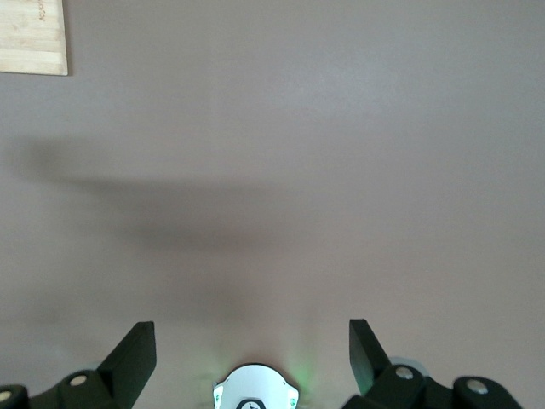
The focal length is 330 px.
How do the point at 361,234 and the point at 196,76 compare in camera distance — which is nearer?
the point at 196,76

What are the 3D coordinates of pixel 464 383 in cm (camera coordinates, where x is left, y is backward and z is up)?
(-5.7, -9.8, -5.3)

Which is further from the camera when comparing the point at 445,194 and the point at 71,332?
the point at 71,332

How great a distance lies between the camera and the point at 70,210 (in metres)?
0.65

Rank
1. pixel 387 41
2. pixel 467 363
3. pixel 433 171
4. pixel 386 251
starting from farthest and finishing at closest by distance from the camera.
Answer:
pixel 467 363 → pixel 386 251 → pixel 433 171 → pixel 387 41

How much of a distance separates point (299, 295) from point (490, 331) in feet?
1.33

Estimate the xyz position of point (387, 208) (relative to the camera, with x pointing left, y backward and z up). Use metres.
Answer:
(-0.213, -0.625, -0.005)

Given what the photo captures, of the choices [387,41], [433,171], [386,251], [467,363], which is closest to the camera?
[387,41]

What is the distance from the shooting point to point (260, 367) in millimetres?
718

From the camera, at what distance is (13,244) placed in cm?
67.1

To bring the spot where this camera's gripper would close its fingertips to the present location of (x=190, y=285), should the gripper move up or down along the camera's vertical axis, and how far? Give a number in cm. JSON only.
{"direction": "down", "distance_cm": 10.5}

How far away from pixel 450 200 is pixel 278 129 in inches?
13.75

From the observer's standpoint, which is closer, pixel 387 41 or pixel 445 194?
pixel 387 41

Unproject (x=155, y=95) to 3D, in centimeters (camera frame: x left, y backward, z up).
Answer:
(21.6, -59.4, 19.9)

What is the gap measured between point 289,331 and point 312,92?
1.577ft

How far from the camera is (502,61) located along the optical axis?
55.8 centimetres

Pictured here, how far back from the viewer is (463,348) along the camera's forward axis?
68.7 centimetres

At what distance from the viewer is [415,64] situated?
56.5 centimetres

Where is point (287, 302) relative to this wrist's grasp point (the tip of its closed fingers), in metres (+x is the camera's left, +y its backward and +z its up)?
(-0.037, -0.514, -0.138)

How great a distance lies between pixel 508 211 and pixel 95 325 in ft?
2.86

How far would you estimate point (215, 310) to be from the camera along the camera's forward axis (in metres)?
0.69

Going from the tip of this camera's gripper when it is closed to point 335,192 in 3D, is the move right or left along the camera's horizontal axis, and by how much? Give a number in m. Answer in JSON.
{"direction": "right", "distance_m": 0.125}

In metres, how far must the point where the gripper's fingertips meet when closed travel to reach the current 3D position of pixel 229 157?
0.48

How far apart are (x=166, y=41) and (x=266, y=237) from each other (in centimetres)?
39.7

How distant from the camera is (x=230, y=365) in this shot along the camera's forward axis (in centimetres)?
71.8

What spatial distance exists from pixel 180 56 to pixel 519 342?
2.869 feet

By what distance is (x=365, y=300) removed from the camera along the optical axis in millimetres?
670
